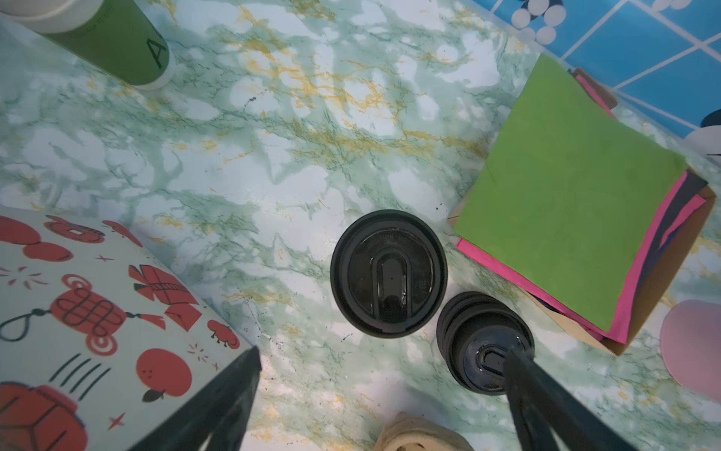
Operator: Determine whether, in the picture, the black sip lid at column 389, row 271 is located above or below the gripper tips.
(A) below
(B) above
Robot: B
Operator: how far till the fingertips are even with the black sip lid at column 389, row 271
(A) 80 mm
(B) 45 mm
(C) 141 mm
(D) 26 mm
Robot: A
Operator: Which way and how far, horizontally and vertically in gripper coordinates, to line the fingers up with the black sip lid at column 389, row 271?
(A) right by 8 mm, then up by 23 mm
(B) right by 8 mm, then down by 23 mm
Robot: B
